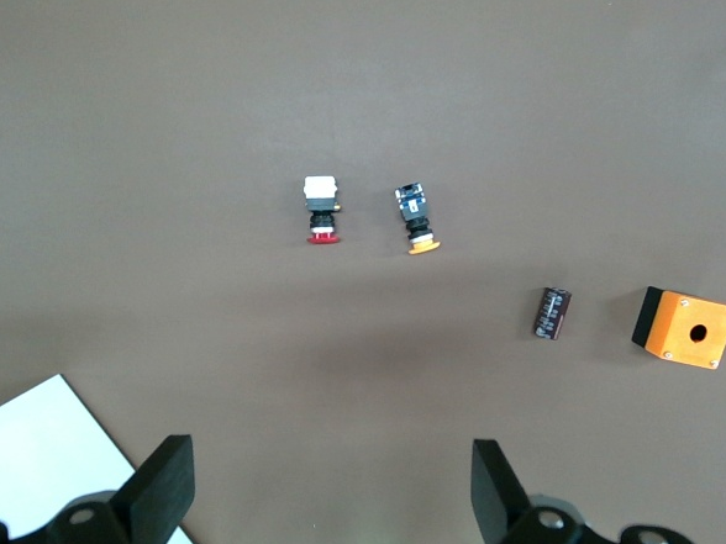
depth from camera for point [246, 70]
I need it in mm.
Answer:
560 mm.
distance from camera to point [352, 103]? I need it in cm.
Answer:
56.5 cm from the camera.
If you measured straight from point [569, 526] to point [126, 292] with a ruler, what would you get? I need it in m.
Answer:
The distance is about 0.614 m.
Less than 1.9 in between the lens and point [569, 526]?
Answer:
no
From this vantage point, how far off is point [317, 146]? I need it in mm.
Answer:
Approximately 574 mm.
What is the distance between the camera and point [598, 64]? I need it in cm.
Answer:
55.6 cm, roughly.
